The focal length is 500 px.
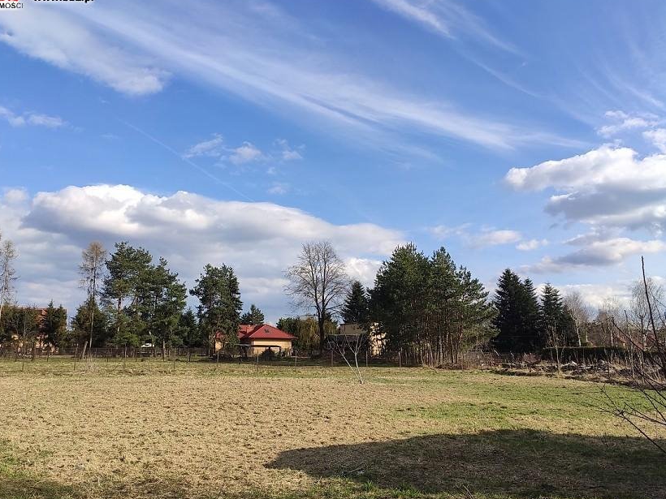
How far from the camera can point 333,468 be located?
834cm

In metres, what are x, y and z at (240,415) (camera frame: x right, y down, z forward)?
(-2.53, 4.53, 13.48)

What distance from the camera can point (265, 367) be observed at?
3896 centimetres

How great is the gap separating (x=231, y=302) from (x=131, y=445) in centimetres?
4980

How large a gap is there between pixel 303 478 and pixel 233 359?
46.2 metres

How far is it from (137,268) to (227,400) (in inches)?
1615

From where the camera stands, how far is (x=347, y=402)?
53.5 ft

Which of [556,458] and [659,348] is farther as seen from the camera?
[556,458]

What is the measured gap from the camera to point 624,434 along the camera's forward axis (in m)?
11.4

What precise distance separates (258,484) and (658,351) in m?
5.84

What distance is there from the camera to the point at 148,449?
9.46 metres

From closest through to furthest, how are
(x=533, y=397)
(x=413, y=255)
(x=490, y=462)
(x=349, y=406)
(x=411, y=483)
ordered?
(x=411, y=483) → (x=490, y=462) → (x=349, y=406) → (x=533, y=397) → (x=413, y=255)

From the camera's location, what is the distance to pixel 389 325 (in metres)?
44.7

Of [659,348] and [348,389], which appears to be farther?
[348,389]

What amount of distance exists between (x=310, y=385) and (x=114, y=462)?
15.0 metres

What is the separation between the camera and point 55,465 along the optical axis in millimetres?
8246

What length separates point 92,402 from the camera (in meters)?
15.8

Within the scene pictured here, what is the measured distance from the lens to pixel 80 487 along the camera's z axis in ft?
23.4

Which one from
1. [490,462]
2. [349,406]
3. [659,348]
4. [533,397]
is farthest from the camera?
[533,397]

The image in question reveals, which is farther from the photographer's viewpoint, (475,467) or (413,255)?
(413,255)

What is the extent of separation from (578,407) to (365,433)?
28.4 feet

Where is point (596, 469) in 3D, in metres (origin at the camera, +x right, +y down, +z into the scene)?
(4.37, 3.66, 8.38)

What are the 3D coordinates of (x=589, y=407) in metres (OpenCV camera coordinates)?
(8.17, 5.07, 16.10)
